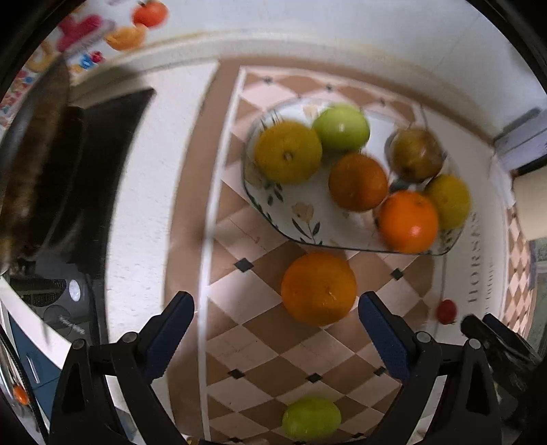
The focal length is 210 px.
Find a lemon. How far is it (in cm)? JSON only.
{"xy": [447, 192], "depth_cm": 15.0}
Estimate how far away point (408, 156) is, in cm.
16.5
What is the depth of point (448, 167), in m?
0.195
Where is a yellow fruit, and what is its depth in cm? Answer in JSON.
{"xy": [287, 150], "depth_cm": 14.6}
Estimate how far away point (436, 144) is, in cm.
15.5
